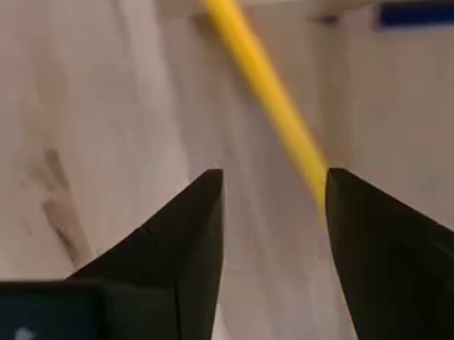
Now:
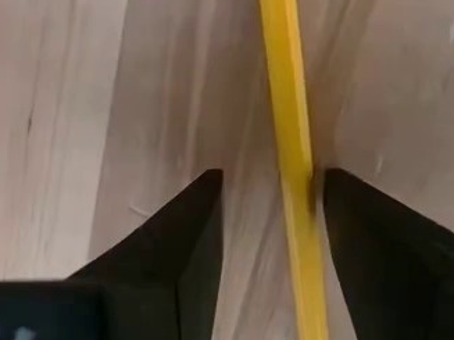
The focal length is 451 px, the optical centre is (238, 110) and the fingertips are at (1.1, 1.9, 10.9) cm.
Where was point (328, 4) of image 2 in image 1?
[317, 102]
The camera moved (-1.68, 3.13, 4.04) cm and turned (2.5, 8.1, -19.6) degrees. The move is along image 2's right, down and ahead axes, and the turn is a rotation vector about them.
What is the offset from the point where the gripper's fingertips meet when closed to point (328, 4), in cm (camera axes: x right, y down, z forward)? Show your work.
In image 1: (317, 102)
Lens distortion: small
Corrected for the turn = (317, 102) rotated by (-2.5, -8.1, 19.6) degrees = (249, 137)
Disparity in y = 137 − 4 = 133 px
Pixels from centre = 137 − 110 = 27 px
Depth = (focal length × move down − pixels from centre × move ahead) ÷ disparity = (451 × 3.13 − 27 × 4.04) ÷ 133 = (1411.63 − 109.08) ÷ 133 = 1302.55 ÷ 133 = 9.8 cm
Right of the camera = (x − centre x) × depth ÷ focal length = (328 − 238) × 9.8 ÷ 451 = 2.0 cm
Down from the camera = (y − centre y) × depth ÷ focal length = (4 − 110) × 9.8 ÷ 451 = -2.3 cm
From the fingertips = (right, down, depth) − fingertips = (2.0, -2.3, 9.8) − (1.1, 1.9, 10.9) = (0.9, -4.2, -1.1) cm
Would closing now pinch that exact spot? no
